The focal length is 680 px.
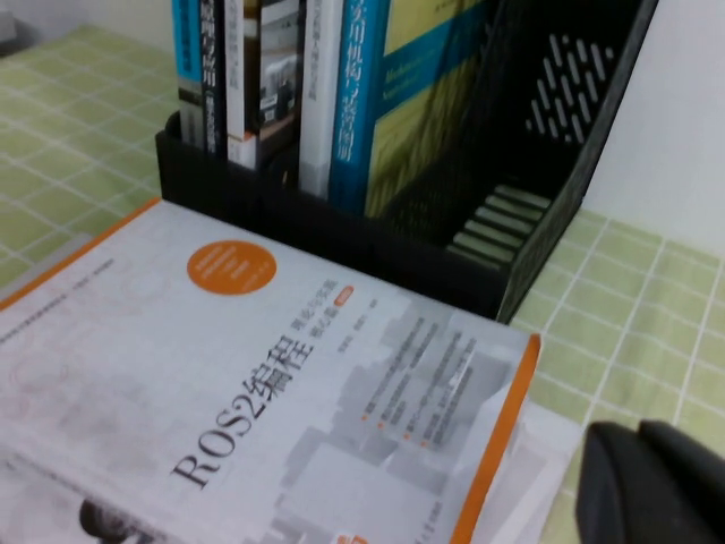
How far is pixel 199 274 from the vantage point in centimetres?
38.9

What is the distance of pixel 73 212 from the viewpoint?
20.52 inches

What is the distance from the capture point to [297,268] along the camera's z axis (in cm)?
40.1

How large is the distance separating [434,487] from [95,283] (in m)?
0.210

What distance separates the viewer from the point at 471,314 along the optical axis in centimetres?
38.8

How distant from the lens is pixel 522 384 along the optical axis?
0.354m

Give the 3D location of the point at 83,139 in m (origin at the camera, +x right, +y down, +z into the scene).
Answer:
(-0.233, -0.121, 0.594)

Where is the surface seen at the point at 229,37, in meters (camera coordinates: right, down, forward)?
(-0.071, -0.138, 0.391)

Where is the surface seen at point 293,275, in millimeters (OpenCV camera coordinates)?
(-35, -3, 396)

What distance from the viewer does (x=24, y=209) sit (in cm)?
51.8

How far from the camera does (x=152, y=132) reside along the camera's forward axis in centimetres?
61.5

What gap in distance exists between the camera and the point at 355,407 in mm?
333

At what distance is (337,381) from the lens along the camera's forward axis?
343 mm

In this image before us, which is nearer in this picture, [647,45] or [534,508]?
[534,508]

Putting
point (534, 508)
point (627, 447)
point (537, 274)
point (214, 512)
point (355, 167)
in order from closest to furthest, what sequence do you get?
point (627, 447) < point (214, 512) < point (534, 508) < point (355, 167) < point (537, 274)

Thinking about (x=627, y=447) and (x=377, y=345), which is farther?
(x=377, y=345)

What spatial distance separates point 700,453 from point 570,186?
39.7cm

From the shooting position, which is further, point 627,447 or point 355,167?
point 355,167

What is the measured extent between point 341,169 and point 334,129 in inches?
1.09

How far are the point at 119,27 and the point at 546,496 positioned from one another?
0.648 metres

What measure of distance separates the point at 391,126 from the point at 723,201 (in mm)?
295

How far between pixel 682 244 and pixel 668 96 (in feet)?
0.429

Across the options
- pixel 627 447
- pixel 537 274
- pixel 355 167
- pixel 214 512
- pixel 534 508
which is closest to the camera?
pixel 627 447
